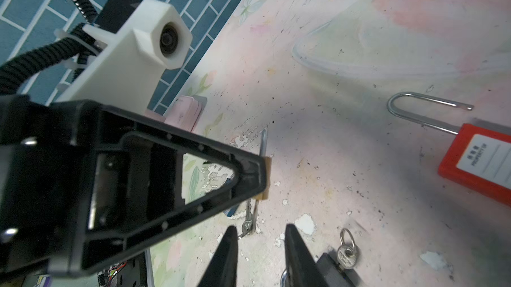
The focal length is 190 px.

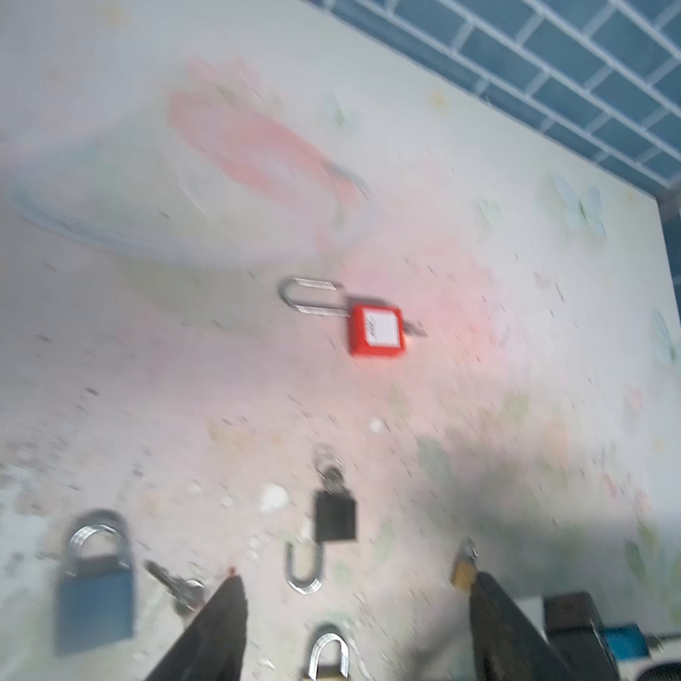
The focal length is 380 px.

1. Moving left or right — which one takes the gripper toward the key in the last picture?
left
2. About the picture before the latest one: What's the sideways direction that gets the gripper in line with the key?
right
